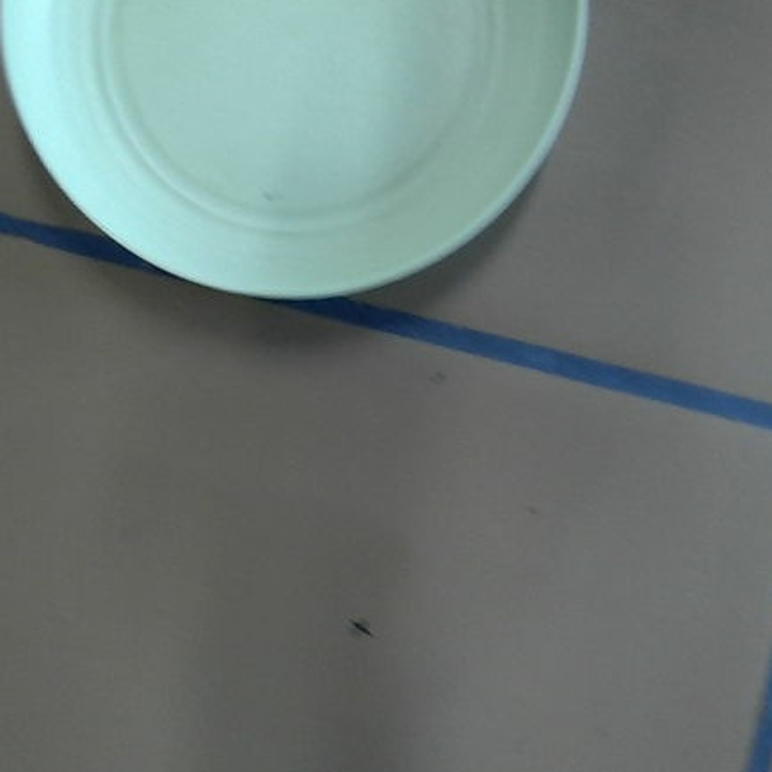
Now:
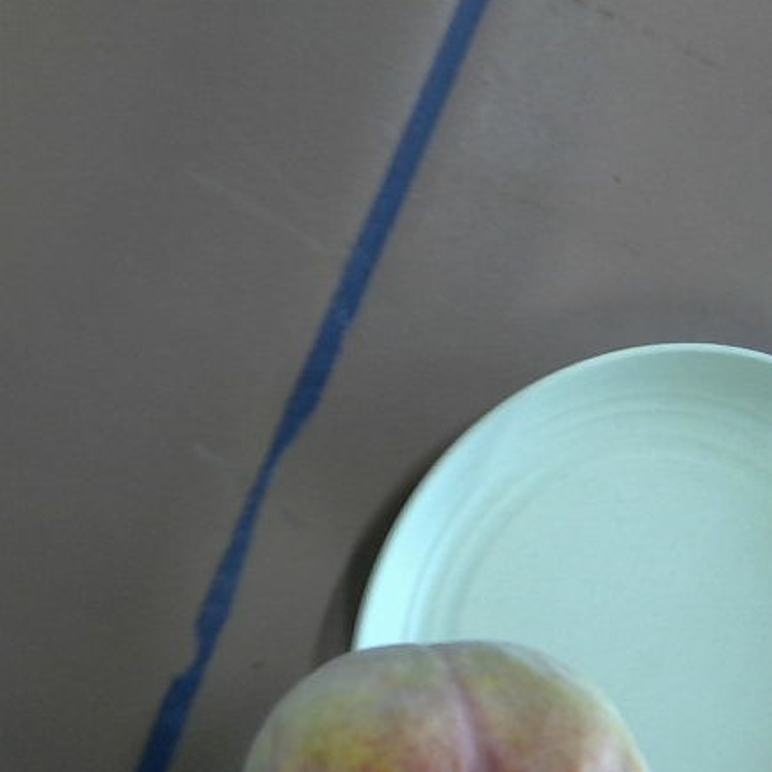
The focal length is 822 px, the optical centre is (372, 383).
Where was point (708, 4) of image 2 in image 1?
out of view
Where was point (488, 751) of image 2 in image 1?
out of view
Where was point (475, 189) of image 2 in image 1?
out of view
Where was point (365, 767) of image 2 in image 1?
out of view
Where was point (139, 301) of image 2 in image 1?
out of view
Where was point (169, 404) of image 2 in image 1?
out of view
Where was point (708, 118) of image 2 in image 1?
out of view
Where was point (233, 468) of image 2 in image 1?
out of view
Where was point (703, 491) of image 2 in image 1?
out of view
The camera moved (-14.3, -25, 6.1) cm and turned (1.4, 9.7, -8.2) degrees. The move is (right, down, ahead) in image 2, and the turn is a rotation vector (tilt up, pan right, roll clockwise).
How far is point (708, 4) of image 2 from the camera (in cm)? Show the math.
In image 1: out of view, so can't triangulate
Depth by eye: about 29.7 cm
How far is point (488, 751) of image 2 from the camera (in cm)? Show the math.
In image 1: out of view, so can't triangulate
Depth by eye: about 13.0 cm
